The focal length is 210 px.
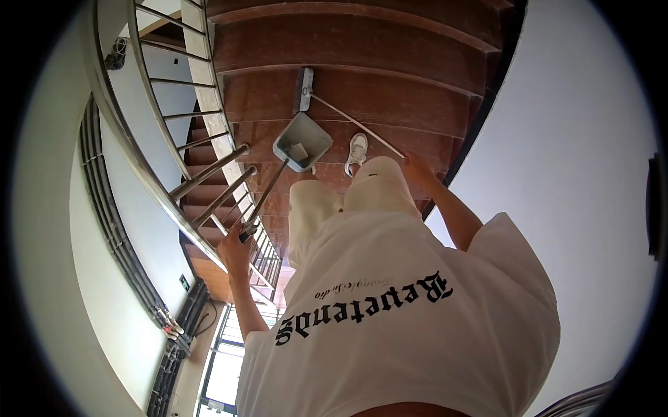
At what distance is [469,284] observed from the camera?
223mm

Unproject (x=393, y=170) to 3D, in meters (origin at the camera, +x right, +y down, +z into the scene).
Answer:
(0.200, -0.133, 0.745)

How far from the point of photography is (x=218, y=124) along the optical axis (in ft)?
3.89

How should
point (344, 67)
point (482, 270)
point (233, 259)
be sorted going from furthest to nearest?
point (344, 67) > point (233, 259) > point (482, 270)

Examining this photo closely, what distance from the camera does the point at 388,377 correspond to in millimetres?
154

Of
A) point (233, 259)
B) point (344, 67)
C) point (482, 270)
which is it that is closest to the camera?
point (482, 270)

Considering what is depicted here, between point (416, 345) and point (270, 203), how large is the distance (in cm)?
221.1

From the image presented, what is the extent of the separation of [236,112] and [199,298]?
14.227 feet

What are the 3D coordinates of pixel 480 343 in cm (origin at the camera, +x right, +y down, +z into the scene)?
(14.7, 14.1, 15.1)

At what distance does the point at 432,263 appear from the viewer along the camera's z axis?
0.28 m

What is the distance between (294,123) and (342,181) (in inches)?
28.16

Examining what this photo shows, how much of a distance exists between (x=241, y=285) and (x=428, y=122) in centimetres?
139.7

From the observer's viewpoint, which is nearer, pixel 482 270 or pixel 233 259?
pixel 482 270

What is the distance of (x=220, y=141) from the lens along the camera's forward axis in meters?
1.33

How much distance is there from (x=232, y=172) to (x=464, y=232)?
5.284 feet

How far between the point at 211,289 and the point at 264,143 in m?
3.97

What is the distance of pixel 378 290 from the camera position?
275 mm

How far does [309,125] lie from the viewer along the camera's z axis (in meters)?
1.16

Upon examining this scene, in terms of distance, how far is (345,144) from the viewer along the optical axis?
4.682ft

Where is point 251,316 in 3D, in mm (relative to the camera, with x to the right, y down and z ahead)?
(-216, 269, 446)

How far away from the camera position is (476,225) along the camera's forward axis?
1.444 feet
